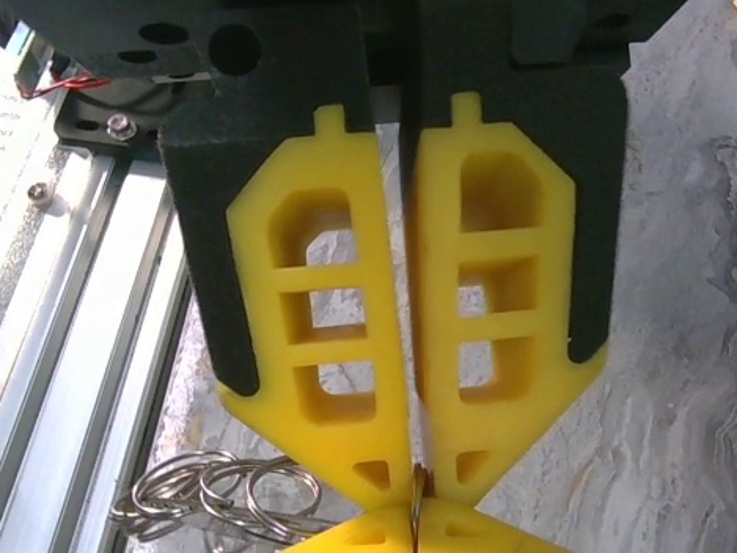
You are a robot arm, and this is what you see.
### Is point (88, 520) or point (154, 24) the nearer one?
1: point (88, 520)
2: point (154, 24)
2

### Could you estimate how much farther point (692, 40) is from the camera than point (665, 503)?
1: 83 millimeters
2: 195 millimeters
3: 300 millimeters
4: 127 millimeters
4

### Is point (46, 538) nearer than 440 millimeters to the camera or not?
1: Yes
2: No
1

### Find out if point (421, 32) is farther than 38 millimeters from the camera
1: No
2: Yes
2

### Camera-to-point (651, 308) range?
1: 135 millimeters
2: 293 millimeters
2

